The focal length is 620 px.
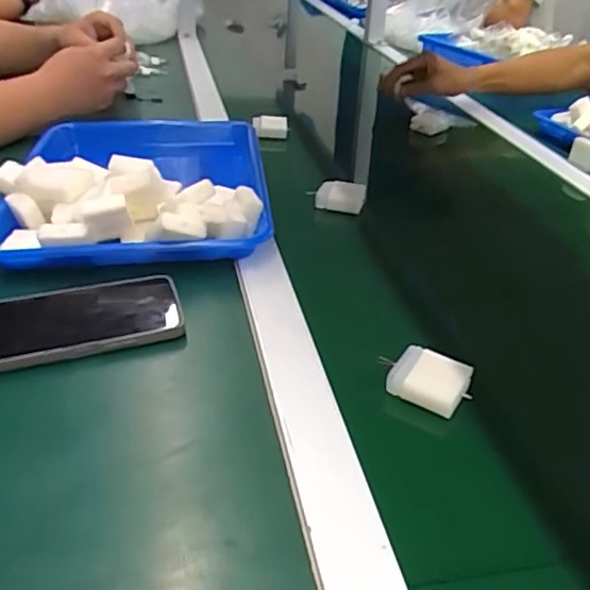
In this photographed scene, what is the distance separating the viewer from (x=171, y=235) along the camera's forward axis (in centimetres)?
51.8

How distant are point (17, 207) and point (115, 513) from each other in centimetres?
32.7

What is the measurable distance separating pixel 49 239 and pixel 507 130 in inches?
27.26

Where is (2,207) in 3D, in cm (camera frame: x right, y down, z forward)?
(-25.9, -7.8, 57.1)

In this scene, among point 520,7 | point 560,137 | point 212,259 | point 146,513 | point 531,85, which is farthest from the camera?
point 520,7

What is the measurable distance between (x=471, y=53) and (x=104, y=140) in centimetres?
70.6

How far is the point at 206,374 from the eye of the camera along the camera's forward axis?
0.438m

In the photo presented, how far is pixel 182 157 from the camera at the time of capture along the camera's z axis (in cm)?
77.0

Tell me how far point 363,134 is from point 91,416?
1306mm

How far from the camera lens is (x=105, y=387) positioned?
42.7cm

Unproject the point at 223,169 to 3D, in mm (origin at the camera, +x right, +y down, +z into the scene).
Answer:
(-91, -161, 803)

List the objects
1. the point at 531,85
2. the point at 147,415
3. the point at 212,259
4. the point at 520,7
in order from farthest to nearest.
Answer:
the point at 520,7 > the point at 531,85 > the point at 212,259 > the point at 147,415

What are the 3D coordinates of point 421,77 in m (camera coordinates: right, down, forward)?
(0.194, -0.335, 0.936)

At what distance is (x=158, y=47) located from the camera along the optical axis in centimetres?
114.9

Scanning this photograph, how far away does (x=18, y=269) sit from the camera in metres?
0.529

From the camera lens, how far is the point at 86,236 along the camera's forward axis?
52.5 cm

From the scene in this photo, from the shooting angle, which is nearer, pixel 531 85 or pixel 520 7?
pixel 531 85

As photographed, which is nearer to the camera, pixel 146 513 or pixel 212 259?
pixel 146 513

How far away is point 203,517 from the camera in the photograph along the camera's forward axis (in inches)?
13.52

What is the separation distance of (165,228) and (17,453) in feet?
0.693

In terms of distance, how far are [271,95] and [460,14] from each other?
67.6 centimetres

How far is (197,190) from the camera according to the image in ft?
1.808

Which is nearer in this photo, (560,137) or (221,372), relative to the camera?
(221,372)
